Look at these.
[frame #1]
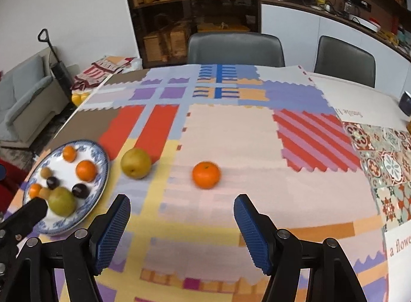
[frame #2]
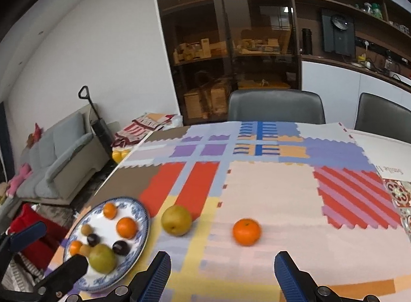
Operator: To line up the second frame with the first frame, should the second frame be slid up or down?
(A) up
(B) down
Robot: A
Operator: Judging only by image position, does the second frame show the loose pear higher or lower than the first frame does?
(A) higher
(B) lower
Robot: B
